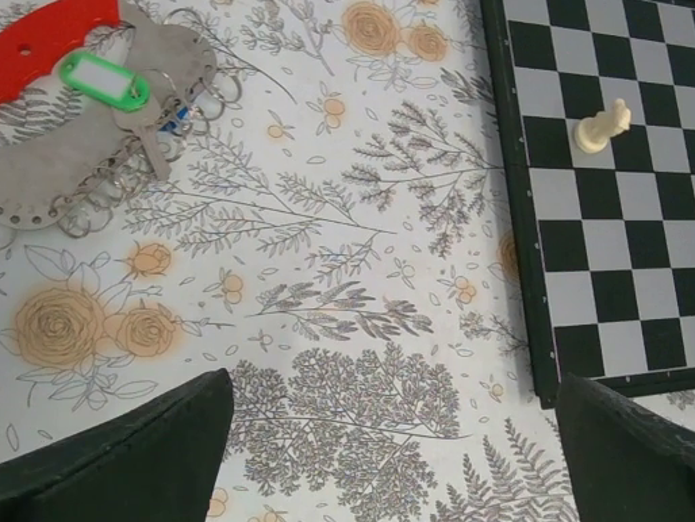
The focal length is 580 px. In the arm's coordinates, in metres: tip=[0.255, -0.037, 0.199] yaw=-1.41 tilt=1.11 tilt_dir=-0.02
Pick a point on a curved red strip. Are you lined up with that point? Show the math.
Curved red strip: pixel (22, 56)
Where the gripper would land if lowered straight down: (278, 416)
Error right in the image: about -0.144 m
Error up in the image: about 0.183 m
Image right, in the arm's axes = (cos(yaw), sin(yaw)) = (cos(-1.41), sin(-1.41)) = (0.160, -0.987)
Image up, in the arm's axes = (-sin(yaw), cos(yaw)) = (0.987, 0.160)
Move = error right * image right + error up * image up = -0.144 * (0.160, -0.987) + 0.183 * (0.987, 0.160) = (0.158, 0.171) m
Goal = tip + move = (0.255, -0.037) + (0.158, 0.171) = (0.413, 0.134) m
Length of the move = sqrt(0.158^2 + 0.171^2) = 0.233 m
Lined up (within 0.02 m)? 0.233 >= 0.02, so no
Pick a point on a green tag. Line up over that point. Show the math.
Green tag: pixel (102, 81)
Where the gripper would land if lowered straight down: (278, 416)
Error right in the image: about -0.106 m
Error up in the image: about 0.178 m
Image right, in the arm's axes = (cos(yaw), sin(yaw)) = (cos(-1.41), sin(-1.41)) = (0.160, -0.987)
Image up, in the arm's axes = (-sin(yaw), cos(yaw)) = (0.987, 0.160)
Move = error right * image right + error up * image up = -0.106 * (0.160, -0.987) + 0.178 * (0.987, 0.160) = (0.159, 0.133) m
Goal = tip + move = (0.255, -0.037) + (0.159, 0.133) = (0.414, 0.096) m
Length of the move = sqrt(0.159^2 + 0.133^2) = 0.207 m
Lined up already (within 0.02 m)? 0.207 >= 0.02, so no
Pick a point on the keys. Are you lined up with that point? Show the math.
Keys: pixel (150, 148)
Where the gripper would land if lowered straight down: (278, 416)
Error right in the image: about -0.077 m
Error up in the image: about 0.141 m
Image right, in the arm's axes = (cos(yaw), sin(yaw)) = (cos(-1.41), sin(-1.41)) = (0.160, -0.987)
Image up, in the arm's axes = (-sin(yaw), cos(yaw)) = (0.987, 0.160)
Move = error right * image right + error up * image up = -0.077 * (0.160, -0.987) + 0.141 * (0.987, 0.160) = (0.127, 0.099) m
Goal = tip + move = (0.255, -0.037) + (0.127, 0.099) = (0.382, 0.062) m
Length of the move = sqrt(0.127^2 + 0.099^2) = 0.161 m
Lined up (within 0.02 m)? 0.161 >= 0.02, so no
